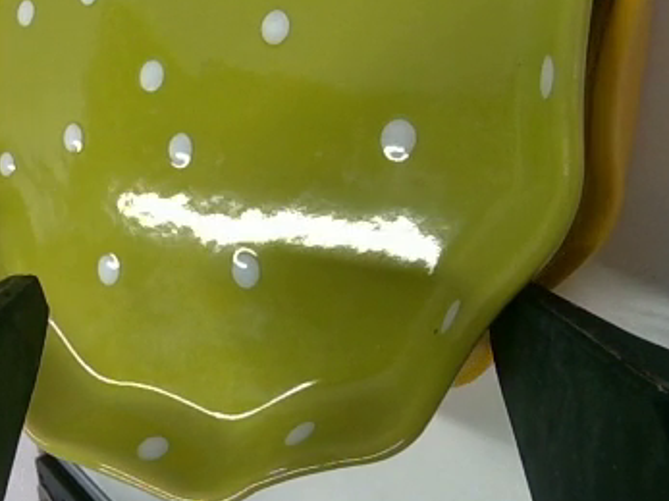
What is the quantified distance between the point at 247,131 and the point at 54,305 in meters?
0.079

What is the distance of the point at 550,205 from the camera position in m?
0.128

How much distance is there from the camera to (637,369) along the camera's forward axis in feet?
0.321

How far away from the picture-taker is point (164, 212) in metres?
0.182

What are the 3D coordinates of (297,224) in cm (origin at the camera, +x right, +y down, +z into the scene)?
(-0.8, -0.6, 16.3)

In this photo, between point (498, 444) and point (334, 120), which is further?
point (498, 444)

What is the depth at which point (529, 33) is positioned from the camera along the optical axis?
134 millimetres

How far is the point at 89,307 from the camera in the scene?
0.646ft

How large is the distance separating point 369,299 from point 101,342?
79 millimetres

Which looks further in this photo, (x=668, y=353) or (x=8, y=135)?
(x=8, y=135)

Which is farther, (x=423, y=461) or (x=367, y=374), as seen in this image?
(x=423, y=461)

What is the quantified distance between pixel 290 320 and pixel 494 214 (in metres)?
0.051

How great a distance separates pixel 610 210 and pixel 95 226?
0.124m

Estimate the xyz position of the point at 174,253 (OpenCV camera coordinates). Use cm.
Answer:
(-3.9, 0.1, 18.1)

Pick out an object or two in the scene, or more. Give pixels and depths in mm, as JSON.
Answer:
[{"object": "yellow-green plate", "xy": [251, 76], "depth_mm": 166}]

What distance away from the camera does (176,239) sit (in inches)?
7.12

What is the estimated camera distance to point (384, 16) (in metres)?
0.148

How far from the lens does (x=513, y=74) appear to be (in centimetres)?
13.8
